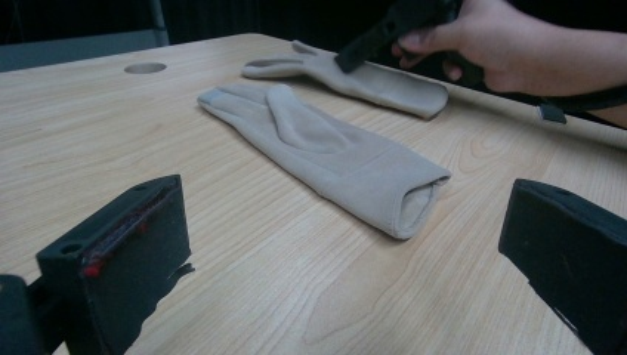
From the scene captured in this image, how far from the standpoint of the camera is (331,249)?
174 millimetres

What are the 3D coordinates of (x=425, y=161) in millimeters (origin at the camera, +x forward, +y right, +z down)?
(247, 86, -12)

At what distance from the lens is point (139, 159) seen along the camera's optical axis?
0.776 feet

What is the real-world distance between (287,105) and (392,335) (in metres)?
0.203

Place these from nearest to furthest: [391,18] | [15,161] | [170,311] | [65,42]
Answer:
[170,311] → [15,161] → [391,18] → [65,42]

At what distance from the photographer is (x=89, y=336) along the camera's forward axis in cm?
5.8

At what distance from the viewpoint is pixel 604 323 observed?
0.210 ft

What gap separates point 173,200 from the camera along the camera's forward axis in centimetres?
8.3

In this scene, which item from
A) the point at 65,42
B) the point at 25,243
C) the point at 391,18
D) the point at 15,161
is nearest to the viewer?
the point at 25,243

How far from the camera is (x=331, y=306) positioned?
14.5 centimetres

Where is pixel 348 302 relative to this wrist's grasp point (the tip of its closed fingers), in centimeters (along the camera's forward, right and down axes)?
(3.4, 0.6, 5.0)

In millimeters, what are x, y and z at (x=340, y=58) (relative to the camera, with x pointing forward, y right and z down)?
(357, 30, -133)

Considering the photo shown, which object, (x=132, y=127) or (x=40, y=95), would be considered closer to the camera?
(x=132, y=127)

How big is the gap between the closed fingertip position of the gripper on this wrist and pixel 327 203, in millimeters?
94

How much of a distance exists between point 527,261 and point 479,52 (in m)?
0.265

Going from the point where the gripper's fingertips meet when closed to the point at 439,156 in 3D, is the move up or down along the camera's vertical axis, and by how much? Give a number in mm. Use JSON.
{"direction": "up", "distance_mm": 25}

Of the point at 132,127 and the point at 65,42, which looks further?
the point at 65,42

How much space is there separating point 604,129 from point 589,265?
1.121ft

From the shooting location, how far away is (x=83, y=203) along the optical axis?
194 mm

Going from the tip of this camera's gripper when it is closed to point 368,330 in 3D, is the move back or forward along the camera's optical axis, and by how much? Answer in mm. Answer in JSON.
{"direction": "forward", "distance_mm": 23}

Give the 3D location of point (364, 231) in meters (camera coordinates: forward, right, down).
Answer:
(0.187, 0.029, 0.031)

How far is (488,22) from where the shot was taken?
28.2cm

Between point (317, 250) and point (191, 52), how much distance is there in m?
0.423

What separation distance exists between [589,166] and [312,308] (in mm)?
259

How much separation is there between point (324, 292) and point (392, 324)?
33 millimetres

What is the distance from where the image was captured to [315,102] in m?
0.338

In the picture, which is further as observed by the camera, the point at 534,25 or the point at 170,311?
the point at 534,25
